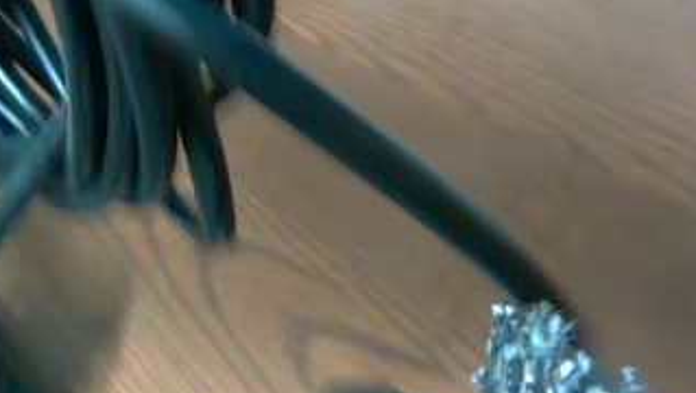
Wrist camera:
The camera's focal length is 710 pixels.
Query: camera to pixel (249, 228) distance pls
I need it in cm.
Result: 56.6
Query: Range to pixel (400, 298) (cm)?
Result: 49.7
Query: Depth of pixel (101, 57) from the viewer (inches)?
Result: 4.2
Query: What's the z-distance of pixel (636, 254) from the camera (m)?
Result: 0.477
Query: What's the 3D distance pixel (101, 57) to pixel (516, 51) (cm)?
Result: 53.5
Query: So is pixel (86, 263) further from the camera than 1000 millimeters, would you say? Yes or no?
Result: No.
